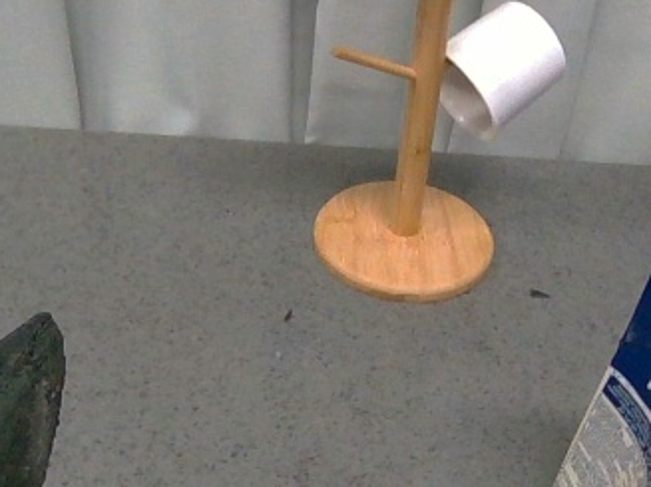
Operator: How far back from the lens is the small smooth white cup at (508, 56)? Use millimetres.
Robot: It's roughly 497mm from the lens.
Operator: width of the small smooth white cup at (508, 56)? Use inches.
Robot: Looks like 2.5in.
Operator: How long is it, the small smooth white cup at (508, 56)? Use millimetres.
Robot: Looks like 87mm.
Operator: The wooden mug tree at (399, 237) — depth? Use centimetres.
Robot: About 56.9cm.
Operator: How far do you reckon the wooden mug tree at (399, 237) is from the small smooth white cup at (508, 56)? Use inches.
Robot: Somewhere around 5.9in.
